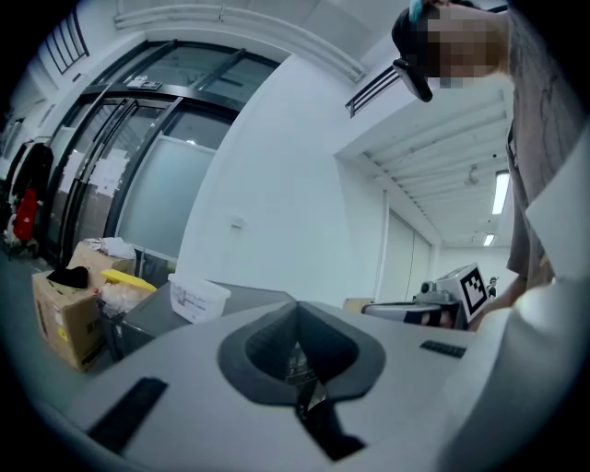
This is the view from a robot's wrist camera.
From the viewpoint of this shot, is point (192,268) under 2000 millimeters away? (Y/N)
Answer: Y
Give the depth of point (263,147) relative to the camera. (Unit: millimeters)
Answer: 1187 millimeters
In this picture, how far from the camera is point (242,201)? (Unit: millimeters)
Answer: 1101 millimeters
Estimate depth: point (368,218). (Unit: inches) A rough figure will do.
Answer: 71 inches
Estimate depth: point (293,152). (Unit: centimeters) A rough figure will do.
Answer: 132 centimeters
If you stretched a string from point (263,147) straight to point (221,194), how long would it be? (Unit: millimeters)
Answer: 609 millimeters
